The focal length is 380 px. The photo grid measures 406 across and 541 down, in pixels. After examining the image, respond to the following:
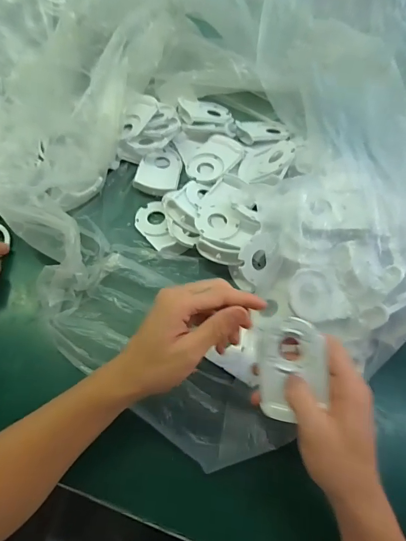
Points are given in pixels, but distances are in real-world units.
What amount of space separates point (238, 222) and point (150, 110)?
0.229 m

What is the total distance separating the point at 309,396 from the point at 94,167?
0.382 meters

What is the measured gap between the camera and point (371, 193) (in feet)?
1.305

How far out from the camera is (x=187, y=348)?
0.293m

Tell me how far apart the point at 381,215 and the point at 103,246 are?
12.29 inches

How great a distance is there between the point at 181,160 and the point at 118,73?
13.7 centimetres

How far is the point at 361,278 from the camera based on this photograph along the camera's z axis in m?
0.373

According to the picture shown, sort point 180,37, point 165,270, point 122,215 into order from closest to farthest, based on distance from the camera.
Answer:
point 165,270 → point 122,215 → point 180,37

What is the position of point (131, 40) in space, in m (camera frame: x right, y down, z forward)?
(-0.097, -0.313, 0.513)

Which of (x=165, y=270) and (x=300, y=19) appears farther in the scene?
(x=300, y=19)

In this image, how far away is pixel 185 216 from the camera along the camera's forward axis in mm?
460

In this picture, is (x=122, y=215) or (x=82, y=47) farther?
(x=82, y=47)

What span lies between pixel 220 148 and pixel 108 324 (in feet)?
0.959

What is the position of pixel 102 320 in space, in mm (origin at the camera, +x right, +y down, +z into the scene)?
(-113, 56, 422)

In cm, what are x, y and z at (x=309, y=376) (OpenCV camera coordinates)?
(8.6, 8.6, 30.5)

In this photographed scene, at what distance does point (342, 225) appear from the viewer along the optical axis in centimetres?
39.2

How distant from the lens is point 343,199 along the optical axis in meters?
0.402

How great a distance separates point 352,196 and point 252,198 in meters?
0.111

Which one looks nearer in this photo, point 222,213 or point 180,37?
point 222,213

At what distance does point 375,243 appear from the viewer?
373mm

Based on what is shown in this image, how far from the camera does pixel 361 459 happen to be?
0.894 feet

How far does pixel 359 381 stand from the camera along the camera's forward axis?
0.287m

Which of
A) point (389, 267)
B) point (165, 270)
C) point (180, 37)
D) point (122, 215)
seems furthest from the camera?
point (180, 37)
